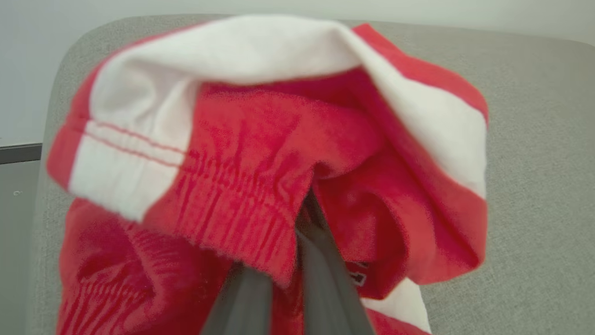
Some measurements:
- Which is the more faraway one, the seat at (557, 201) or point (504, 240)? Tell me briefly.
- For the seat at (557, 201) versus point (504, 240), the deeper object is the seat at (557, 201).
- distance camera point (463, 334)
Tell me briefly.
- In camera coordinates, point (463, 334) has a depth of 18.4 cm.
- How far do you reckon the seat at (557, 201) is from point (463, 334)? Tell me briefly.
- Going straight from the seat at (557, 201) to point (463, 334) covers 16.4 cm.
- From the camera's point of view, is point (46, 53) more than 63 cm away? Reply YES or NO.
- NO
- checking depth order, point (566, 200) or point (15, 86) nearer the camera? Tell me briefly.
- Weighing point (566, 200) against point (15, 86) for camera distance, the nearer is point (566, 200).
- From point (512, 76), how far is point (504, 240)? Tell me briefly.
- Measured point to point, point (512, 76) and point (504, 240) are 21.3 cm apart.
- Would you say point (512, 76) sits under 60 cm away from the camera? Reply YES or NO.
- YES
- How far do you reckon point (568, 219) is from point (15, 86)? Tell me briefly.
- Point (568, 219) and point (15, 86) sit about 67.2 cm from each other.
